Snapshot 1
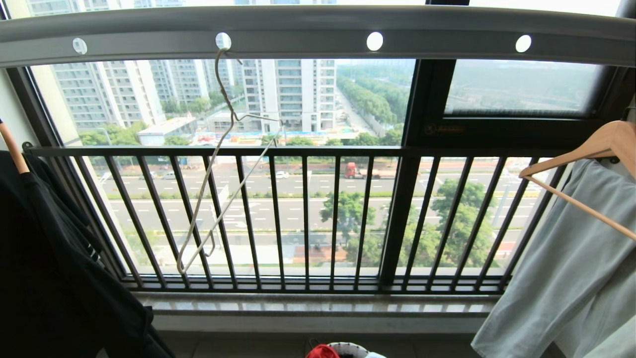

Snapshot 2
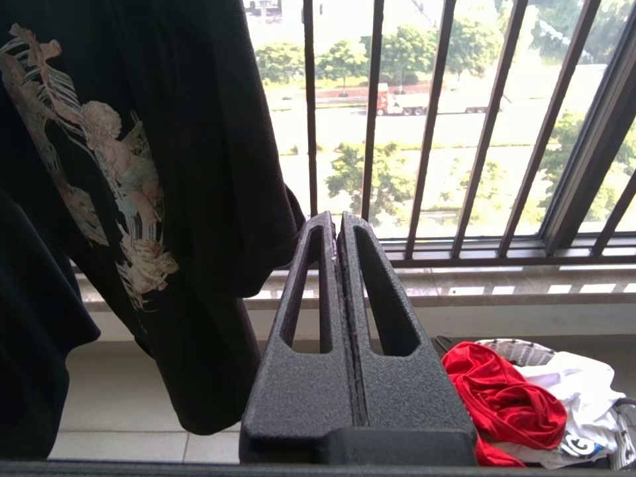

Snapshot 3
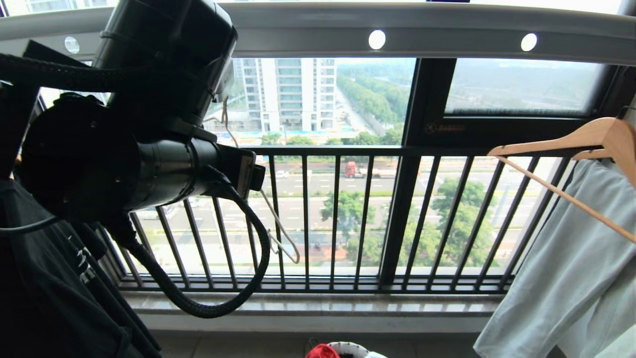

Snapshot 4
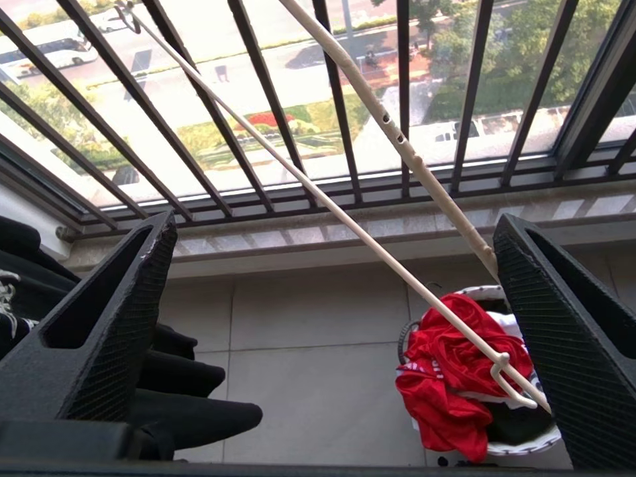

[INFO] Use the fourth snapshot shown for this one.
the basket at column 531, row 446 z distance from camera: 90.6 centimeters
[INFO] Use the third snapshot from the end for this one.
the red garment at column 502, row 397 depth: 86.7 centimeters
